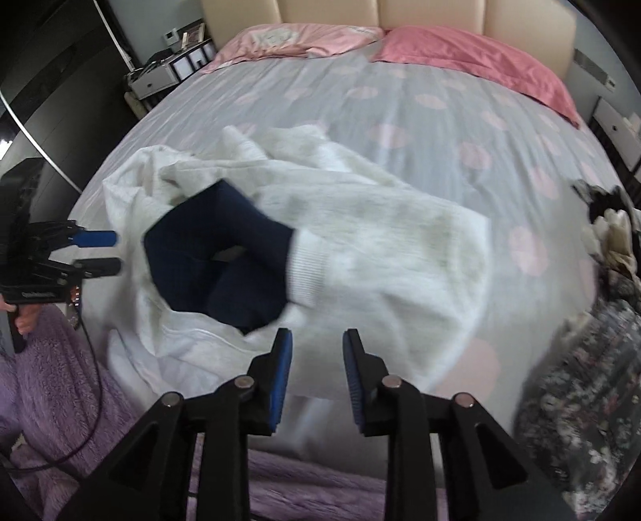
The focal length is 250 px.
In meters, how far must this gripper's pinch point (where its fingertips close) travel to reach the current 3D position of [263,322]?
0.067

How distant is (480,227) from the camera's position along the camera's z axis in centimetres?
18.3

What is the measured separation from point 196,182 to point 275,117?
289mm

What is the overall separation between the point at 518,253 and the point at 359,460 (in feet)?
0.987

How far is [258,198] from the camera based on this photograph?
0.689ft

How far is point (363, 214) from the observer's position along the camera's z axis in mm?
193

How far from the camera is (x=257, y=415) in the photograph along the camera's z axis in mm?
63

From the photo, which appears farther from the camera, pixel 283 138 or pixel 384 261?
pixel 283 138

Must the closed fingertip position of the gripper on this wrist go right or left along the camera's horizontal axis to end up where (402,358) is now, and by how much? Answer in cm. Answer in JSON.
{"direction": "right", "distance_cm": 5.6}

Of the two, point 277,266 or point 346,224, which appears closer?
point 277,266

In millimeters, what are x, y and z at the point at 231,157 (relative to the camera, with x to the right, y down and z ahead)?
(-118, -150, 294)

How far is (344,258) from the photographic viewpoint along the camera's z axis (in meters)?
0.165

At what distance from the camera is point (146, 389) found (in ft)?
0.792

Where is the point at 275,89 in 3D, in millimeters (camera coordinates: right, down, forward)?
(-111, -462, 505)

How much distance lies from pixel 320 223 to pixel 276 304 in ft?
0.241

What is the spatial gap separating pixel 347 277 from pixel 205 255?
118 mm

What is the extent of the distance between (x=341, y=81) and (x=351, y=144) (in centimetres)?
28.8

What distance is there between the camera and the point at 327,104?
425 mm

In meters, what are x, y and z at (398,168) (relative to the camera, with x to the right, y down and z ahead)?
(0.113, -0.142, 0.319)

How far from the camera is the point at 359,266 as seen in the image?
164 mm

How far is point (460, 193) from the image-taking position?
285 millimetres

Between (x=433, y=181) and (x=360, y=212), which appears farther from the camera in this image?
(x=433, y=181)

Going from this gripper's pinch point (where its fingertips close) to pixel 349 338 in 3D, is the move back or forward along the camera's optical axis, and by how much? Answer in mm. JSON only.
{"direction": "back", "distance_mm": 22}

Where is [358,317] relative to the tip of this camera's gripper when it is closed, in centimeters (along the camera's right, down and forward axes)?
(2.6, -0.3, 3.5)

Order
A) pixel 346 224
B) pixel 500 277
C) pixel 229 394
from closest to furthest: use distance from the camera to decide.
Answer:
pixel 229 394 < pixel 346 224 < pixel 500 277

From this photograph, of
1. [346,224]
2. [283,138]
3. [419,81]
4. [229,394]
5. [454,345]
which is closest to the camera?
[229,394]

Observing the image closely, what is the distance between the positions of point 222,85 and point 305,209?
2.506 ft
